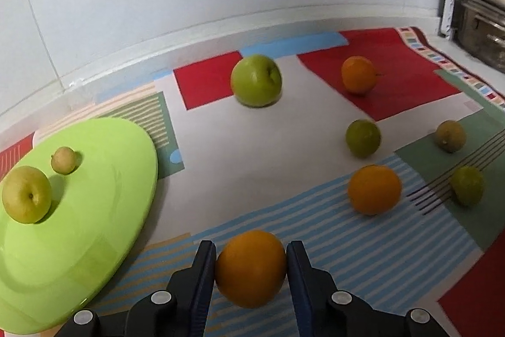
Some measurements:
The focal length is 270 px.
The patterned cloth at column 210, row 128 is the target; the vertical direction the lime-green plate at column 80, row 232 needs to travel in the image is up.
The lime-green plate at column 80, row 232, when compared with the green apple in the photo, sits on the left.
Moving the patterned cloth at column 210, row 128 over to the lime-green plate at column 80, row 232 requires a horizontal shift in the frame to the left.
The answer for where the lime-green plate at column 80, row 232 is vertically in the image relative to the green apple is down.
